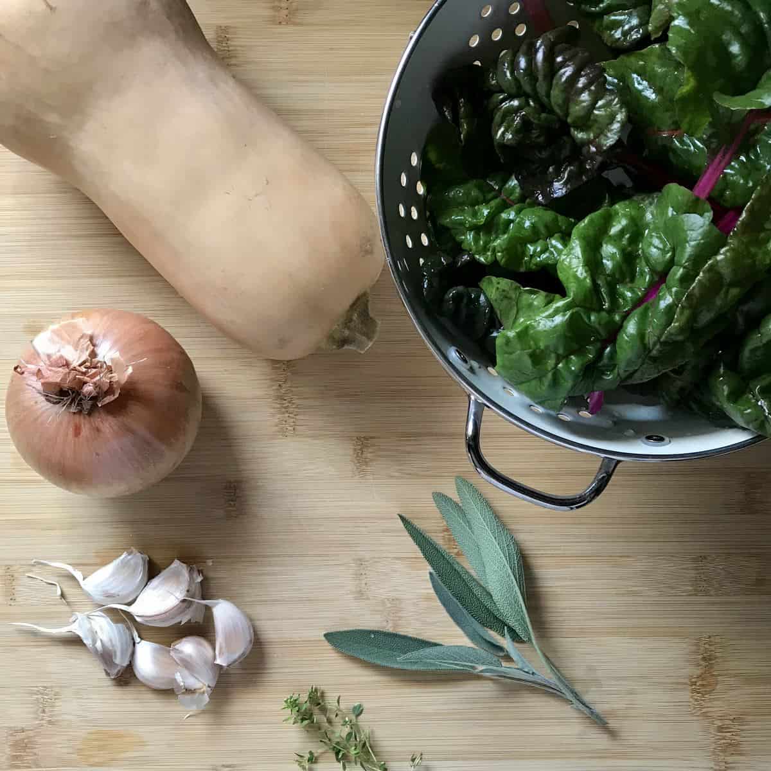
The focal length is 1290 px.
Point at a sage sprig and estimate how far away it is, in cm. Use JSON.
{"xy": [469, 606], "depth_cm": 63.6}
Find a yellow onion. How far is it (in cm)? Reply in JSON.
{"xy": [104, 403], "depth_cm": 58.0}
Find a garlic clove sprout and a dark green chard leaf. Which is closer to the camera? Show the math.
Garlic clove sprout: pixel (99, 638), depth ≈ 63.6 cm
Dark green chard leaf: pixel (621, 298), depth ≈ 53.2 cm
Depths: 53.2 < 63.6
Closer to the camera: dark green chard leaf
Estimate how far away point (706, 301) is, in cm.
50.3
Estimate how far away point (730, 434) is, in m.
0.559
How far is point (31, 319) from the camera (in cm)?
64.3
